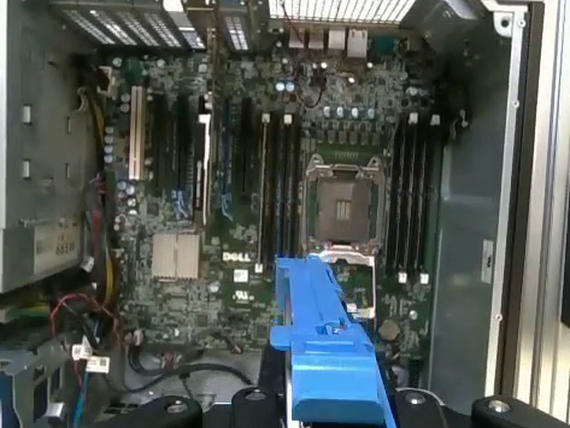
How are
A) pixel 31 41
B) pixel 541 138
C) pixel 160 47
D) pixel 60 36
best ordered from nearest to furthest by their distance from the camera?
1. pixel 31 41
2. pixel 60 36
3. pixel 160 47
4. pixel 541 138

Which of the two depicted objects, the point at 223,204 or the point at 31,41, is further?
the point at 223,204

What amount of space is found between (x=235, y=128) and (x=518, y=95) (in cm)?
24.5

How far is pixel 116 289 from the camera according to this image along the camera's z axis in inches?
16.02

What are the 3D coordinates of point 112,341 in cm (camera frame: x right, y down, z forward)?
(-16.0, 11.9, 43.5)

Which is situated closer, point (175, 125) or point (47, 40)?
point (47, 40)

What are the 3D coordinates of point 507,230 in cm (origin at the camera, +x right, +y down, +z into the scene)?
(14.7, 1.1, 31.1)

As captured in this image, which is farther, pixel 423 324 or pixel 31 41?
pixel 423 324

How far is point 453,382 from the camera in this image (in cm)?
39.0

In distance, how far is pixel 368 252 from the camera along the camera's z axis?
1.492 feet

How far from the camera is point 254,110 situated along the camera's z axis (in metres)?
0.447

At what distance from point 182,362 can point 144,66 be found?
290mm

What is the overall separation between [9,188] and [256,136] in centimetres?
21.5

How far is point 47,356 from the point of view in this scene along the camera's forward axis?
373 mm

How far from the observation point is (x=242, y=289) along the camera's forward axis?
0.461 metres

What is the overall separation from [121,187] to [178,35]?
0.489ft

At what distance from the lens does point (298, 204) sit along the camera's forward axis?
0.454 metres

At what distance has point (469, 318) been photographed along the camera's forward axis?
0.365 meters

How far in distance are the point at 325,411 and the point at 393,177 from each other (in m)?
0.378

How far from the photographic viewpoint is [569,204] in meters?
0.479

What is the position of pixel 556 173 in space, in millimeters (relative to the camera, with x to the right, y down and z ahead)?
(276, -42, 480)

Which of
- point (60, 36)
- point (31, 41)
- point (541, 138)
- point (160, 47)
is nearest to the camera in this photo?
point (31, 41)

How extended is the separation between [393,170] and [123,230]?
267 millimetres
